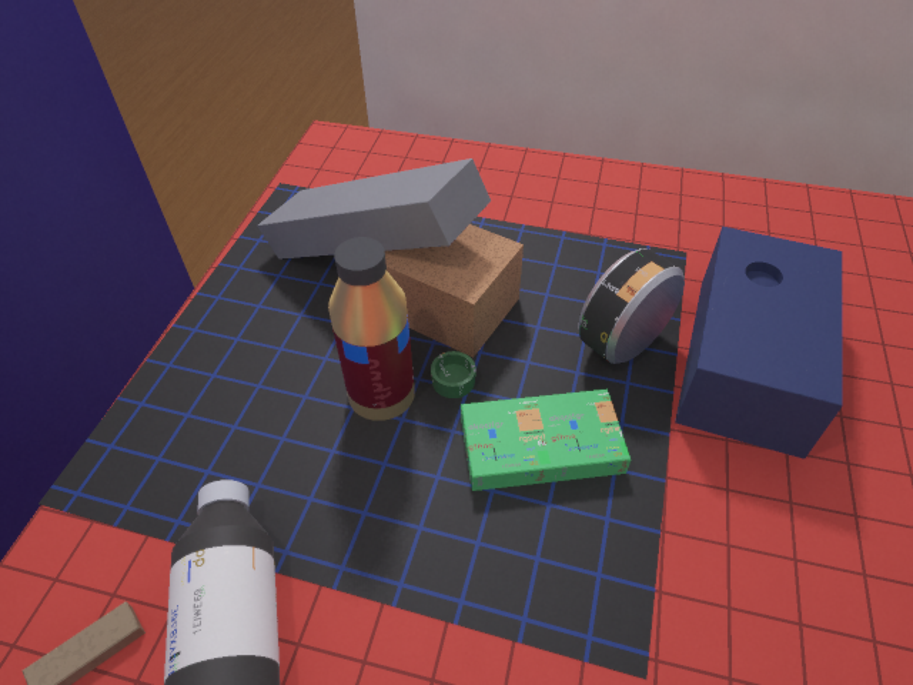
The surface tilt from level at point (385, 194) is 28 deg.
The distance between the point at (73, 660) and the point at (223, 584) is 10 cm.
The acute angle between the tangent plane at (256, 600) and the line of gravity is 39 deg.
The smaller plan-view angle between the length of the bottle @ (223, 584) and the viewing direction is 12 deg.
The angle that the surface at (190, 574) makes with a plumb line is 68 deg.
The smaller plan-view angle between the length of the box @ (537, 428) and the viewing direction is 84 deg.
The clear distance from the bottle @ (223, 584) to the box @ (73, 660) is 3 cm.
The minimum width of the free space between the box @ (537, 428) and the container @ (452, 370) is 2 cm.
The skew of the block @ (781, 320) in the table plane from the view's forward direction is 21 deg.
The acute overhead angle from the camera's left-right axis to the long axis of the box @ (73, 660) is 40 deg.
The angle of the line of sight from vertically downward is 41 deg.
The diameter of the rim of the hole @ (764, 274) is 3 cm.
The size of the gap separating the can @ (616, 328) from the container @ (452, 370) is 8 cm.
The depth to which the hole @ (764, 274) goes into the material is 1 cm.
